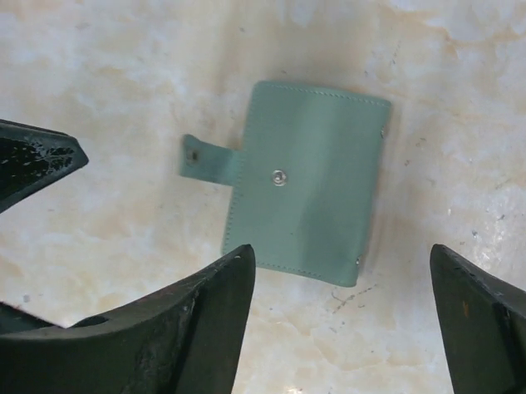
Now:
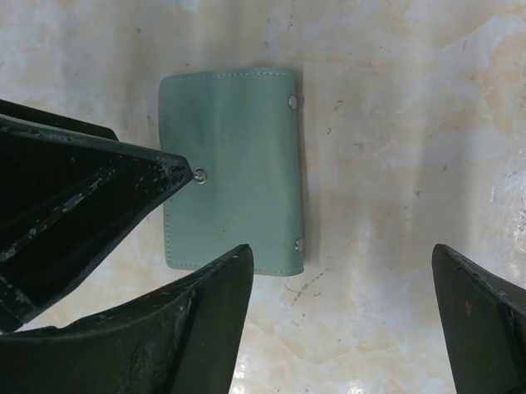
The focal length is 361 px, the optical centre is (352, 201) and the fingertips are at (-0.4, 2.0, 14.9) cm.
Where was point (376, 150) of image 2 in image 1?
[446, 189]
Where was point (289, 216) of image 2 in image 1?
[356, 232]
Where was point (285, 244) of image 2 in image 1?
[346, 257]
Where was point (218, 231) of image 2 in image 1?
[285, 233]
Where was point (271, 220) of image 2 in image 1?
[338, 232]
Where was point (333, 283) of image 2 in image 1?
[379, 298]
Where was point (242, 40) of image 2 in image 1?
[343, 63]
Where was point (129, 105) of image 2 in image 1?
[213, 95]
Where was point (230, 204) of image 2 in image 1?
[302, 210]
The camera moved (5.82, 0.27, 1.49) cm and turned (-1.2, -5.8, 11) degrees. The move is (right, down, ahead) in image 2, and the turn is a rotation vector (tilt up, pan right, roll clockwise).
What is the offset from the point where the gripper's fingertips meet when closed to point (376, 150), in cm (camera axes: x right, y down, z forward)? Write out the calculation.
Match in image 1: (446, 189)
Lens distortion: small
Without the rotation = (446, 189) rotated by (1.2, 5.8, -11) degrees = (481, 159)
Parallax in x = 481 - 376 = 105 px
Pixels from centre = 481 - 352 = 129 px
Depth = (focal length * move right - pixels from centre * move ahead) / parallax = (361 * 5.82 - 129 * 1.49) / 105 = (2101.02 - 192.21) / 105 = 1908.81 / 105 = 18.2 cm
Right of the camera = (x - centre x) * depth / focal length = (376 - 352) * 18.2 / 361 = 1.2 cm
Down from the camera = (y - centre y) * depth / focal length = (150 - 201) * 18.2 / 361 = -2.6 cm
Offset = (right, down, depth) - fingertips = (1.2, -2.6, 18.2) - (-0.4, 2.0, 14.9) = (1.6, -4.6, 3.3) cm
Between the fingers? no
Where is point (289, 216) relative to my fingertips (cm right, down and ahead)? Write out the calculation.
Match in image 1: (356, 232)
Lens distortion: small
Without the rotation = (356, 232) rotated by (1.2, 5.8, -11) degrees = (398, 220)
Parallax in x = 398 - 289 = 109 px
Pixels from centre = 398 - 352 = 46 px
Depth = (focal length * move right - pixels from centre * move ahead) / parallax = (361 * 5.82 - 46 * 1.49) / 109 = (2101.02 - 68.54) / 109 = 2032.48 / 109 = 18.6 cm
Right of the camera = (x - centre x) * depth / focal length = (289 - 352) * 18.6 / 361 = -3.2 cm
Down from the camera = (y - centre y) * depth / focal length = (216 - 201) * 18.6 / 361 = 0.8 cm
Offset = (right, down, depth) - fingertips = (-3.2, 0.8, 18.6) - (-0.4, 2.0, 14.9) = (-2.8, -1.2, 3.7) cm
Between the fingers? no
